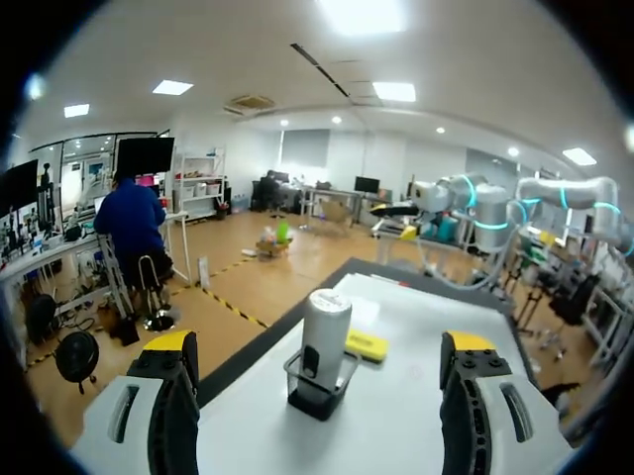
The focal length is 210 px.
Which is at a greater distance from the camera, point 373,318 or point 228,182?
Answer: Point 228,182
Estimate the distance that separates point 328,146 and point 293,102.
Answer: 1.80 m
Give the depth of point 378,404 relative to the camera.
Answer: 0.26 m
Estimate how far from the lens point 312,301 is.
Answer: 0.20 m
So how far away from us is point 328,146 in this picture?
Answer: 5.07 m
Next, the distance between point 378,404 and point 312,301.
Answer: 0.24 m
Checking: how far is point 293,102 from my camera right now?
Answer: 3.44 m
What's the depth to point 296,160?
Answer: 5.45 m
